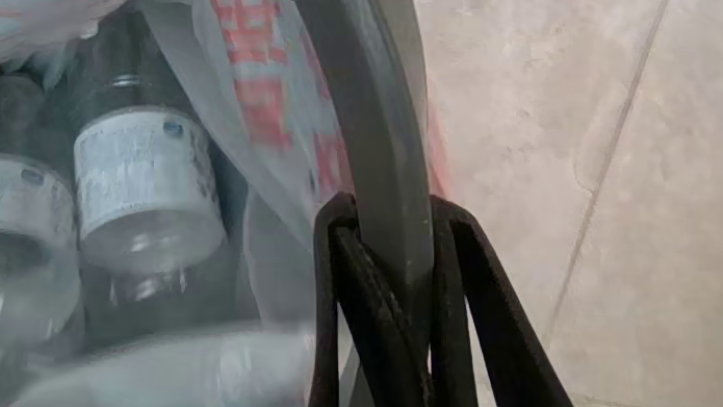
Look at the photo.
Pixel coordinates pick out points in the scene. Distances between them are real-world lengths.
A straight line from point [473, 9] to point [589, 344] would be 26 cm long.
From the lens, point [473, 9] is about 44 cm away.
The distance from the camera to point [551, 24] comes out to 45 cm.
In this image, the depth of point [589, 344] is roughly 51 cm.
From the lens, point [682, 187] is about 49 cm away.
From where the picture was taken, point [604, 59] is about 46 cm away.
